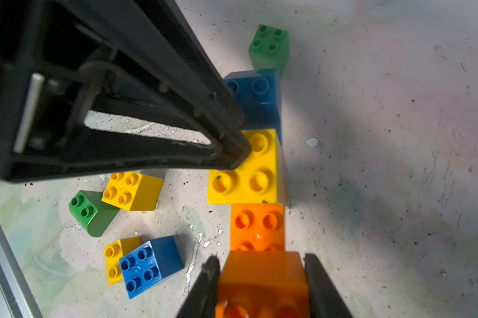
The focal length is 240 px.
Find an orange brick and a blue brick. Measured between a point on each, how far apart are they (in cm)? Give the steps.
Orange brick: pixel (256, 233), depth ~ 10.6 cm
Blue brick: pixel (150, 263), depth ~ 20.1 cm
Gap across the image ~ 10.9 cm
Depth gap = 20.1 - 10.6 = 9.5 cm
Distance = sqrt(gap across the image**2 + depth gap**2) = sqrt(10.9**2 + 9.5**2) = 14.5 cm
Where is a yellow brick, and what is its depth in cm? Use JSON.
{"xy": [133, 189], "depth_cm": 22.2}
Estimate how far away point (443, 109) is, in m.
0.238
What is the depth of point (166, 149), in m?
0.094
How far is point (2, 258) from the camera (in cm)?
26.7
